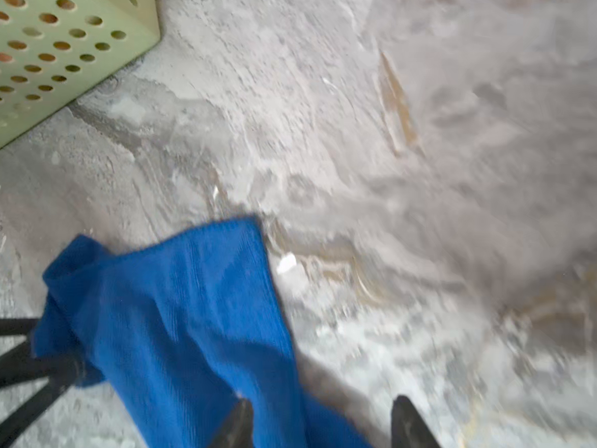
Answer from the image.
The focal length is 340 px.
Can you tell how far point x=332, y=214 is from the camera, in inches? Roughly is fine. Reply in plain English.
The distance between the lens and point x=332, y=214 is 7 inches.
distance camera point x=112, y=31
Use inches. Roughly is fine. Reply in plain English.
From the viewpoint of this photo, point x=112, y=31 is 9 inches away.
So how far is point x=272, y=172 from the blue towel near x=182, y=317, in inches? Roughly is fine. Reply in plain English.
The distance from point x=272, y=172 to the blue towel near x=182, y=317 is 4 inches.
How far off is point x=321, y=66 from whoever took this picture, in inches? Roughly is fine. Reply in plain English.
From where the picture was taken, point x=321, y=66 is about 7 inches away.
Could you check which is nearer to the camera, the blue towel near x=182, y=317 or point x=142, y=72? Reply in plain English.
Between the blue towel near x=182, y=317 and point x=142, y=72, the one closer to the camera is the blue towel near x=182, y=317.
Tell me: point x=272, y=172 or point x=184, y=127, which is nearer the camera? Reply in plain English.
Between point x=272, y=172 and point x=184, y=127, the one closer to the camera is point x=272, y=172.
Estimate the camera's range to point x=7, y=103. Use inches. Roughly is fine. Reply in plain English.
Point x=7, y=103 lies at roughly 10 inches from the camera.
